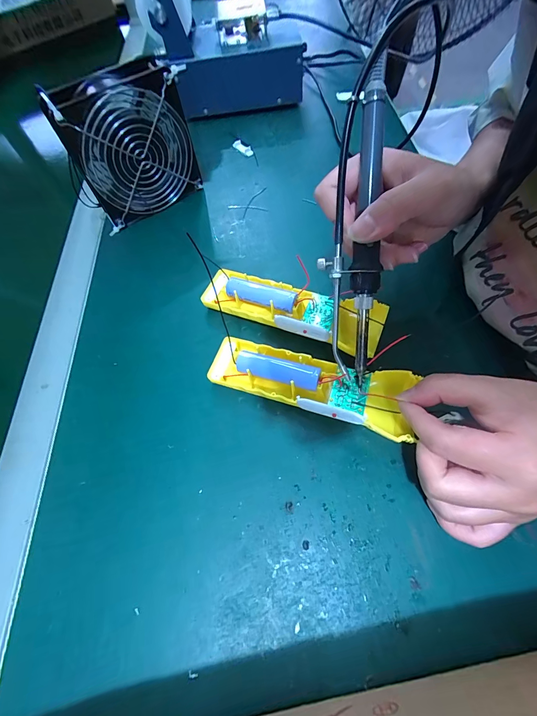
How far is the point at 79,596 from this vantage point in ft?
0.667

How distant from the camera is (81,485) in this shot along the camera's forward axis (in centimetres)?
23.6

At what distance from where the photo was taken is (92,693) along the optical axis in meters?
0.181

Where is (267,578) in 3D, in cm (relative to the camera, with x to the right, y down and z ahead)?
(-0.1, 14.5, 20.2)

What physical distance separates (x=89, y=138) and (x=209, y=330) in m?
0.207

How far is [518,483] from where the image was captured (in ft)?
0.525

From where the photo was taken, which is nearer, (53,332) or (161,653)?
(161,653)

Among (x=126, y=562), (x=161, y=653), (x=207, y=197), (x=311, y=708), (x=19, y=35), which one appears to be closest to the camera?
(x=311, y=708)

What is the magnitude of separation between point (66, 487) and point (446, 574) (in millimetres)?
273

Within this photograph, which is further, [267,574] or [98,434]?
[98,434]

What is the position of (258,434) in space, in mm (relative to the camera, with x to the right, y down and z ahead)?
(-8, 61, 246)

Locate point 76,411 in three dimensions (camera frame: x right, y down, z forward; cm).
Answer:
(-16.5, 4.6, 26.5)

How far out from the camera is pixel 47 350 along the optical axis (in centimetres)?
29.4

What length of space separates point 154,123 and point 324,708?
0.465 metres

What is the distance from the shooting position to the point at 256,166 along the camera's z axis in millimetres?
405

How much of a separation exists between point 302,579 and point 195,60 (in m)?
0.577

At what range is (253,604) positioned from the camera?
0.196m

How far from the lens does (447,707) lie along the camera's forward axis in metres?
0.140

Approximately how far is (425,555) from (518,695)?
6.9cm

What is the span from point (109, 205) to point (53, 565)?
0.337 meters

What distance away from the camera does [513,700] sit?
0.133m

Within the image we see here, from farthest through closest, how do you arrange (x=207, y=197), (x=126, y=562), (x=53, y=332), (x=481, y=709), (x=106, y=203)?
(x=207, y=197), (x=106, y=203), (x=53, y=332), (x=126, y=562), (x=481, y=709)
